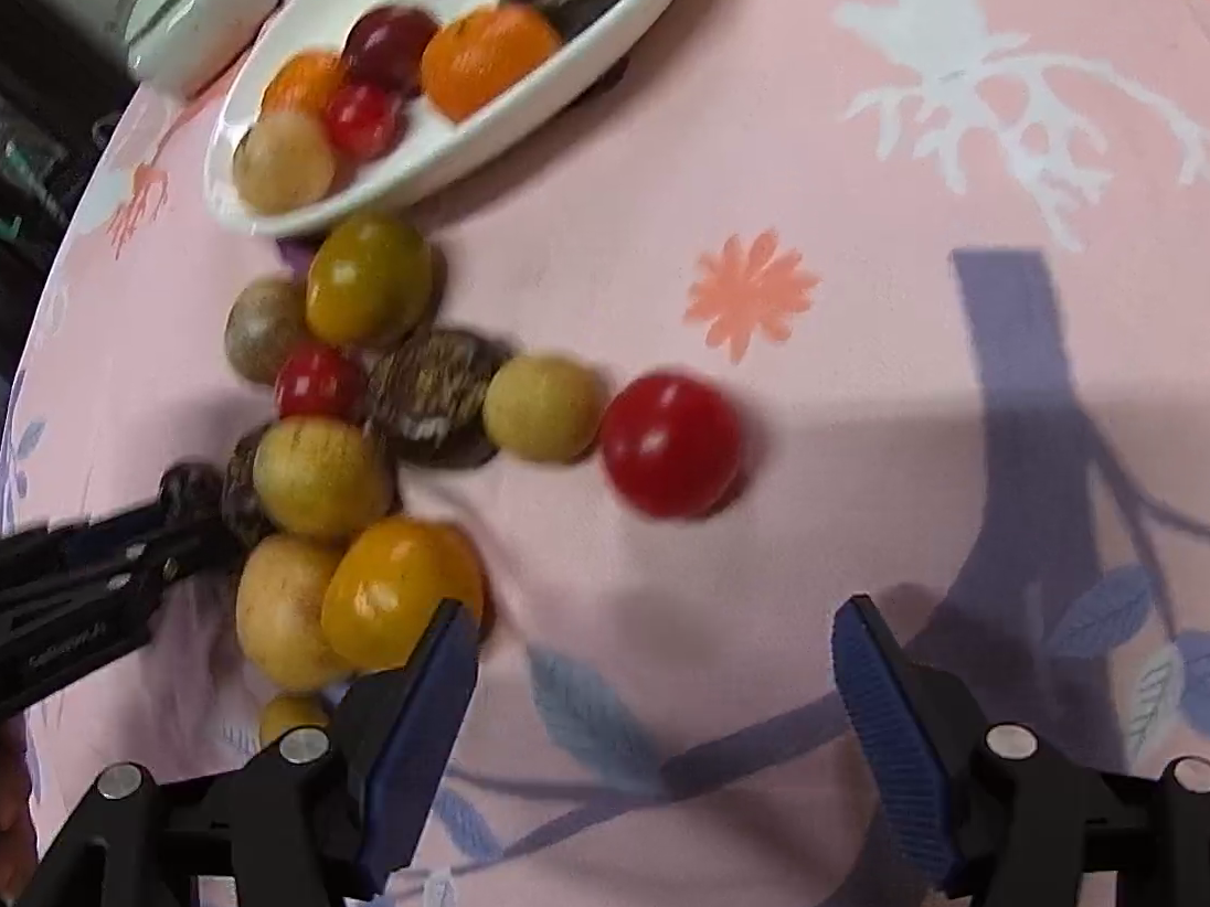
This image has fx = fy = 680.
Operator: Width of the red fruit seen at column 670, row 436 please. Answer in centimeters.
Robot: 3.0 centimeters
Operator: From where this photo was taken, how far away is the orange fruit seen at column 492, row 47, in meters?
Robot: 0.174 meters
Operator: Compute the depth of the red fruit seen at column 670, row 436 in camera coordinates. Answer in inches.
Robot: 5.4 inches
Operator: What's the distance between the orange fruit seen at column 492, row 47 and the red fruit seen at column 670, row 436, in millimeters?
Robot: 132 millimeters
